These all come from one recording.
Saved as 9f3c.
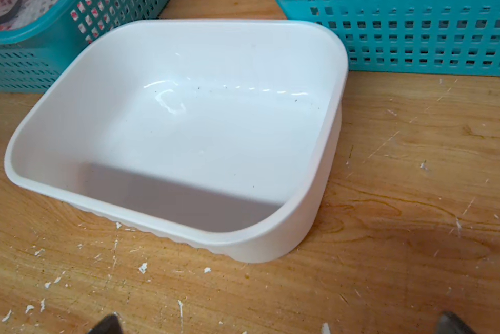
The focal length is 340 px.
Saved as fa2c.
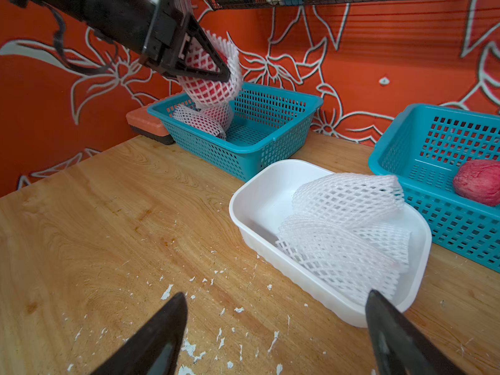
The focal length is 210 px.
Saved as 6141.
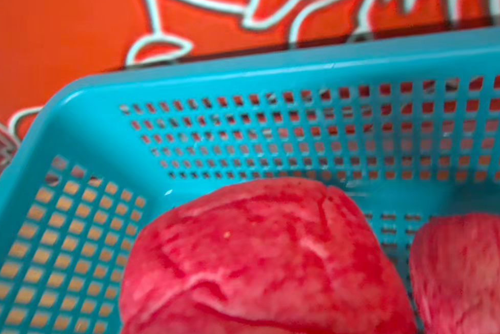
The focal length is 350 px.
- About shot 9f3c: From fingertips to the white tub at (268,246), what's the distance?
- 9.7 centimetres.
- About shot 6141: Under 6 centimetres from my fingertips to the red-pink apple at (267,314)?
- Yes.
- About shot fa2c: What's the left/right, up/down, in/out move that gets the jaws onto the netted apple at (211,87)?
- Left 10.1 centimetres, up 6.6 centimetres, forward 27.4 centimetres.
